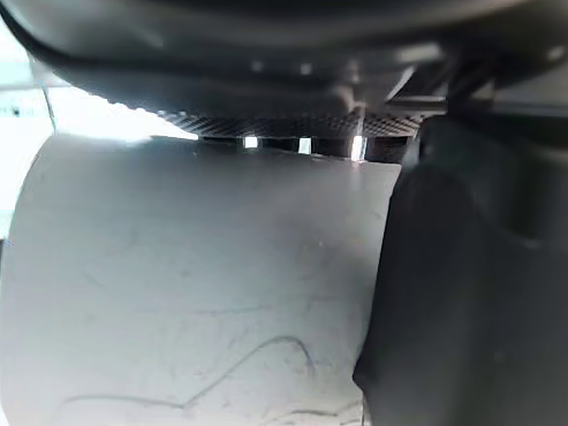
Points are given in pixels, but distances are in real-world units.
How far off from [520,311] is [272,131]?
6.0 centimetres

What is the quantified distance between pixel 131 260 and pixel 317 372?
0.136 ft

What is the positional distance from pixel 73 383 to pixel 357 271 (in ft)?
0.187

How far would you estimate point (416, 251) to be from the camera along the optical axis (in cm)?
5.5

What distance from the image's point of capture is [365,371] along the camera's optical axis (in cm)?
6.8

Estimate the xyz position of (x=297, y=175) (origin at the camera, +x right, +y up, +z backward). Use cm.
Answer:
(0.3, 0.8, -7.4)

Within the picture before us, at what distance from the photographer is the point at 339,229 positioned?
0.232 ft

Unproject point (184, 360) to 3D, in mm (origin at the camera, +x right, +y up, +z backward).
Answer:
(-18, -27, -62)

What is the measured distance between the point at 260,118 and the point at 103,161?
0.108 ft

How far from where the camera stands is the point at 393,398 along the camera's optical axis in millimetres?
61

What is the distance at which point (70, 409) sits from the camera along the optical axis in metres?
0.062

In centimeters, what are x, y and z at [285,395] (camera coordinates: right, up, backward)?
(0.0, -3.6, -6.6)

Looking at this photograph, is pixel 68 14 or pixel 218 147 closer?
pixel 68 14

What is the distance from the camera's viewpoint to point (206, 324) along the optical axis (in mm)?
63

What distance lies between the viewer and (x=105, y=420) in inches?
2.48

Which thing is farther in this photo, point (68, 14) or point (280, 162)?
point (280, 162)

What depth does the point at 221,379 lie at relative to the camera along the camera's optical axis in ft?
0.209

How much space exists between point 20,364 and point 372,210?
7.3cm

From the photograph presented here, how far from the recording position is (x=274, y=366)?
0.065m

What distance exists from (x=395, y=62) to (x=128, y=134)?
0.055 m
